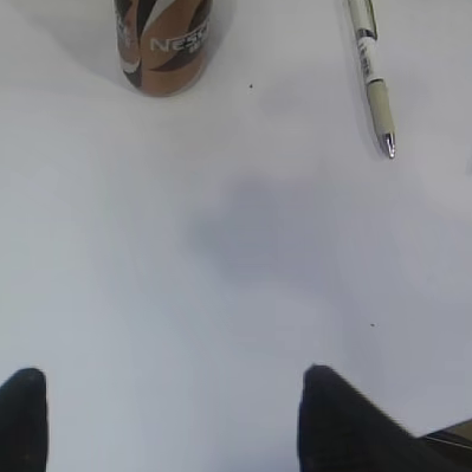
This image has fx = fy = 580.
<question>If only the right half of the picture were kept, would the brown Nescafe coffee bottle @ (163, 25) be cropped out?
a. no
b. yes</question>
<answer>b</answer>
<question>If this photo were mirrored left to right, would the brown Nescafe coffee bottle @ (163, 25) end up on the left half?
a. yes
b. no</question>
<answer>b</answer>
